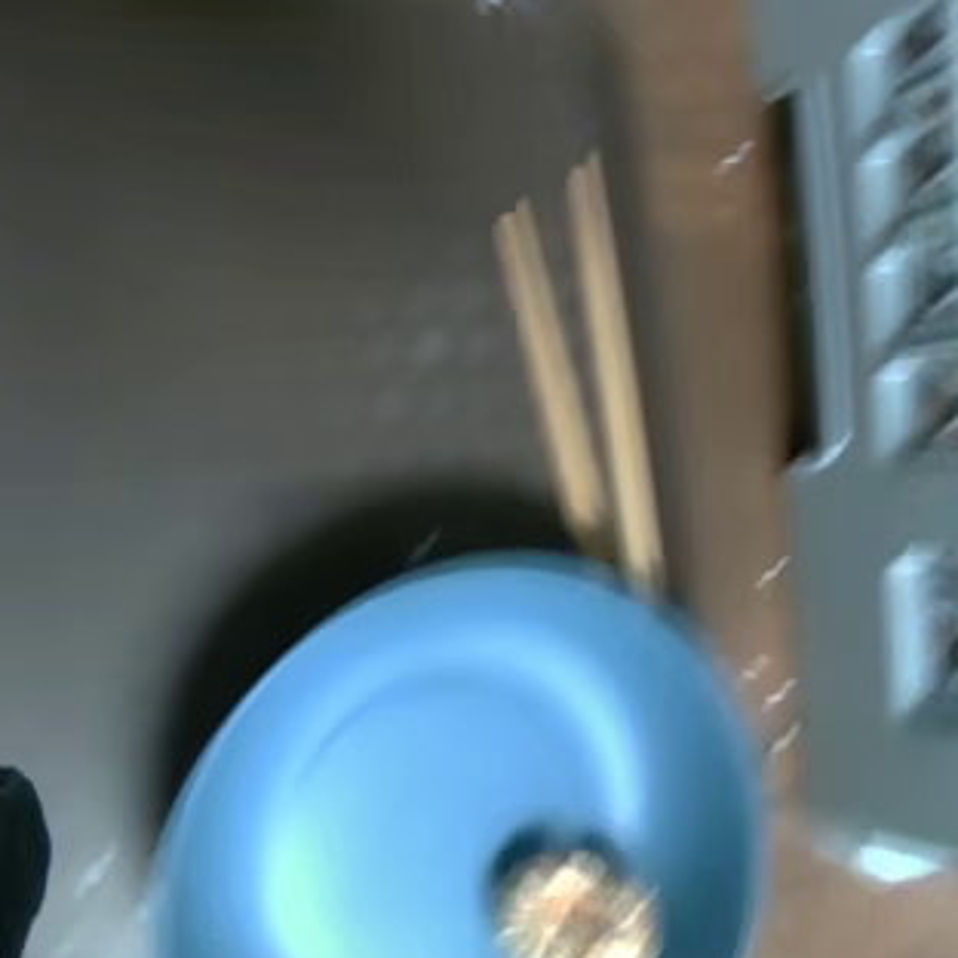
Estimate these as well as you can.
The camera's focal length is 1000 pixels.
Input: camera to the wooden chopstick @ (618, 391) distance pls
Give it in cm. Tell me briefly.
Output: The wooden chopstick @ (618, 391) sits 37.8 centimetres from the camera.
